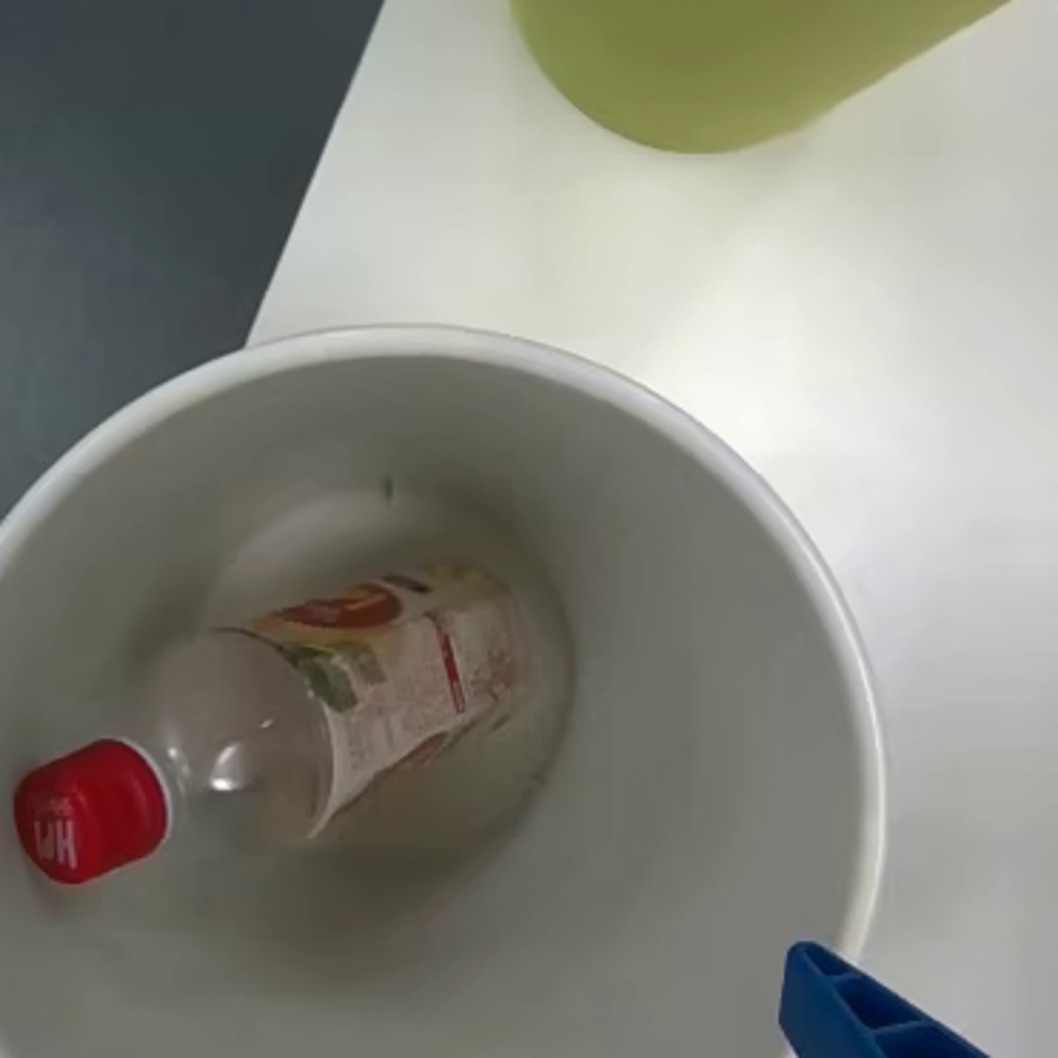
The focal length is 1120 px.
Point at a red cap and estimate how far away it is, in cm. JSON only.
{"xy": [89, 811], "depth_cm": 27.1}
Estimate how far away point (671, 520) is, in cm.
27.0
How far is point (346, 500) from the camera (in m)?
0.451
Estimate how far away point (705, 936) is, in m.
0.296
